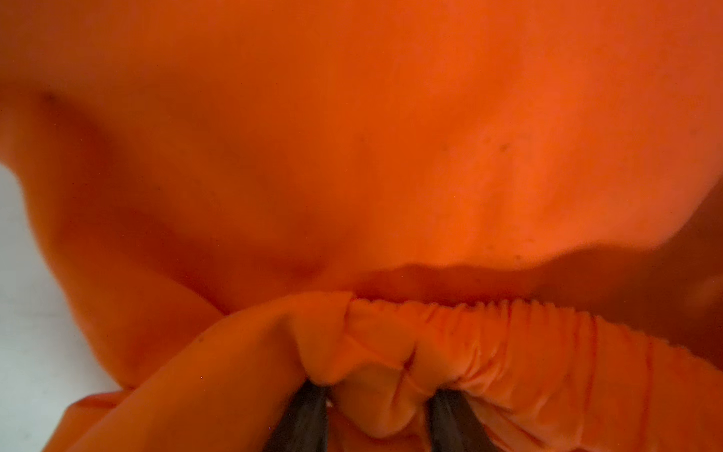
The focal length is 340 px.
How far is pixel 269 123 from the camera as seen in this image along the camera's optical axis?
0.08m

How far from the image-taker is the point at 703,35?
61mm

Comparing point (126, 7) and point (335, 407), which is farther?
point (335, 407)

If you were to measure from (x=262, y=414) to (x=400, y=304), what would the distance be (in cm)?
4.5

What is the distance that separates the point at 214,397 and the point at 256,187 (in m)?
0.05

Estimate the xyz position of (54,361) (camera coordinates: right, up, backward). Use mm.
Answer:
(-89, -36, -106)

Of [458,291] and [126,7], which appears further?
[458,291]

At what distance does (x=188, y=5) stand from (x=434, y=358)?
0.09m

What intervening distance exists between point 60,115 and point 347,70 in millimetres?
69

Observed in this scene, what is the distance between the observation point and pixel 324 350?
0.09 meters

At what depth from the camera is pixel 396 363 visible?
86mm

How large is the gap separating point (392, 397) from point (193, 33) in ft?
0.30

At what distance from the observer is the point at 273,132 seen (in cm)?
8.2

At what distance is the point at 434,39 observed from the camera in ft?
0.22

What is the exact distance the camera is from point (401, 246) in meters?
0.10

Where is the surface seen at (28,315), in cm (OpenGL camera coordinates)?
(-9.0, -2.2, -9.9)

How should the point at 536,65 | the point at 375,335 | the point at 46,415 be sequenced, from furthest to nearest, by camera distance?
the point at 46,415, the point at 375,335, the point at 536,65

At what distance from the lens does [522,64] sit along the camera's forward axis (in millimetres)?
67

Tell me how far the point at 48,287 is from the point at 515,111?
12.6 cm

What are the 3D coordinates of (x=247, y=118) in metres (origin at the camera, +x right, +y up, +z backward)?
(-0.027, 0.025, -0.081)

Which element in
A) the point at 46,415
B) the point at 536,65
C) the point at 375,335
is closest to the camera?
the point at 536,65

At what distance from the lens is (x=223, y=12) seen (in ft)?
0.23
